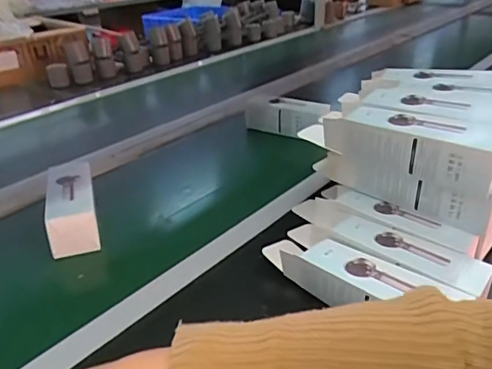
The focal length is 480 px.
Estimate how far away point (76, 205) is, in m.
0.63
